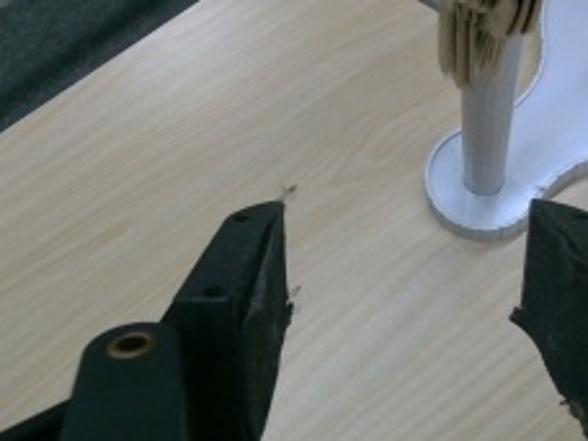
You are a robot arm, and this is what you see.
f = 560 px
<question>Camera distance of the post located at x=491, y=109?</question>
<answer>7.8in</answer>
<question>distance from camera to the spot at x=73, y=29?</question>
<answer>52.4in</answer>
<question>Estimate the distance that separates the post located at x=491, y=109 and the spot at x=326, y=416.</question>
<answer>6.3in</answer>
